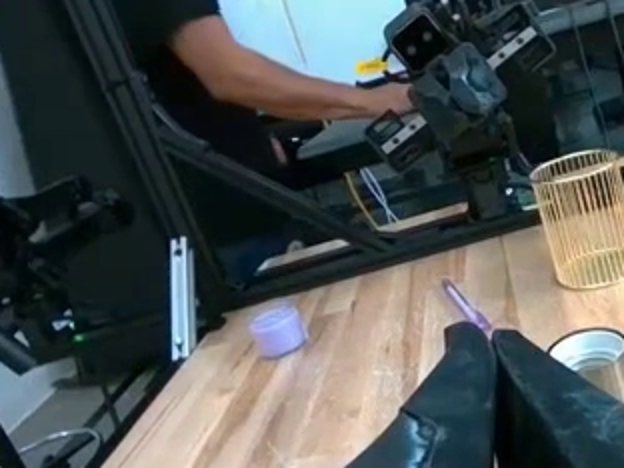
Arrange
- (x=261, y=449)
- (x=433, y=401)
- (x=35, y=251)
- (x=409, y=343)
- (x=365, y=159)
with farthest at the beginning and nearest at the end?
(x=365, y=159)
(x=35, y=251)
(x=409, y=343)
(x=261, y=449)
(x=433, y=401)

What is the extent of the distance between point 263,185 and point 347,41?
243.5 centimetres

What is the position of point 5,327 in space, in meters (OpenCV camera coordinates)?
(-0.377, 0.117, 0.892)

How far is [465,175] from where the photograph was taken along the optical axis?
73.4cm

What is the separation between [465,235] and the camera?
75.0 centimetres

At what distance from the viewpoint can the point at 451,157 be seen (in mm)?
712

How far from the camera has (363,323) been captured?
0.643m

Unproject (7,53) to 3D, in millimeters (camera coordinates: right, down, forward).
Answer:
(-1204, -729, 2884)

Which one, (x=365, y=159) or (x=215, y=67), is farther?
(x=365, y=159)

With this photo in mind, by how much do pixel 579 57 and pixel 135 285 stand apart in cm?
73.8

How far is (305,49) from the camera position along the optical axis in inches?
122.55

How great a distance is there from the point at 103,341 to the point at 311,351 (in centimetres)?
39.1

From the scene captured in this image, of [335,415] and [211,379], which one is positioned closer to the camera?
[335,415]

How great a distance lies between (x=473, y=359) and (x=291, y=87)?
0.864 m

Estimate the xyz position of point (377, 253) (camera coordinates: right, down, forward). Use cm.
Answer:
(8.1, 2.3, 79.0)

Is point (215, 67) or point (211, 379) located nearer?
point (211, 379)

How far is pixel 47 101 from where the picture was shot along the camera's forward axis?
2899mm

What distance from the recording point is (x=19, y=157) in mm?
3105

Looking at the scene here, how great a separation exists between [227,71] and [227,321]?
13.59 inches

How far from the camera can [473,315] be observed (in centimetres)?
55.6

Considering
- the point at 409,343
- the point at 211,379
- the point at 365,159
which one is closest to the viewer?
the point at 409,343

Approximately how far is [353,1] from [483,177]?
8.167 ft

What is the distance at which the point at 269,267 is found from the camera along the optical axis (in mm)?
911
